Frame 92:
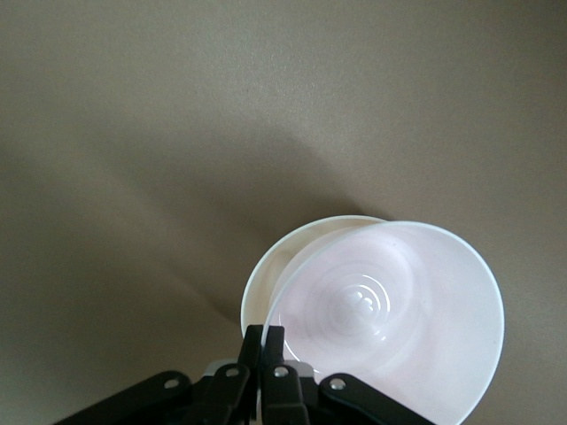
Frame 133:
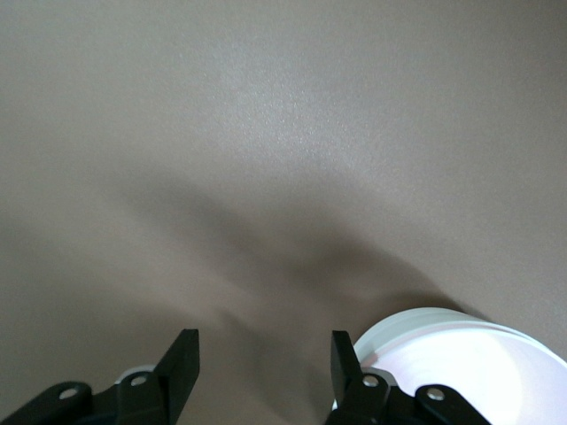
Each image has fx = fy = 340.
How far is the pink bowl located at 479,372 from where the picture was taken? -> I'd say 7.6 inches.
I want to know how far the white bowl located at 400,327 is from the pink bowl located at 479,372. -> It comes to 2.4 inches.
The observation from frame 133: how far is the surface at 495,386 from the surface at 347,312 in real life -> Around 3.7 inches.
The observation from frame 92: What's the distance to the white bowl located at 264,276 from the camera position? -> The depth is 8.6 inches.
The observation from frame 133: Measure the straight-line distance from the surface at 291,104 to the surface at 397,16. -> Estimated: 2.8 inches.
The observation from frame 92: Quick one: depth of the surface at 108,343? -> The camera is 9.7 inches from the surface at 108,343.
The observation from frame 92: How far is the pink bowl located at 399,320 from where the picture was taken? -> Roughly 8.3 inches from the viewpoint.
